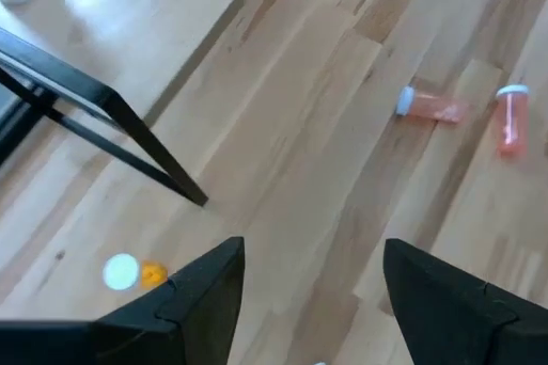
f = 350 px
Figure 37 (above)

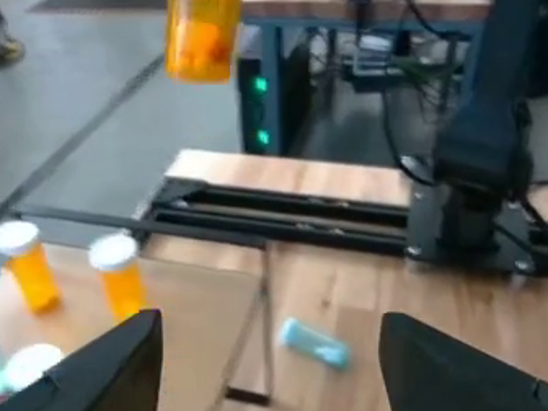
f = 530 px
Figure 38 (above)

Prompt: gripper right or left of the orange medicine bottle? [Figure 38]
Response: right

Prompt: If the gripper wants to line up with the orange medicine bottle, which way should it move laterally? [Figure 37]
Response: right

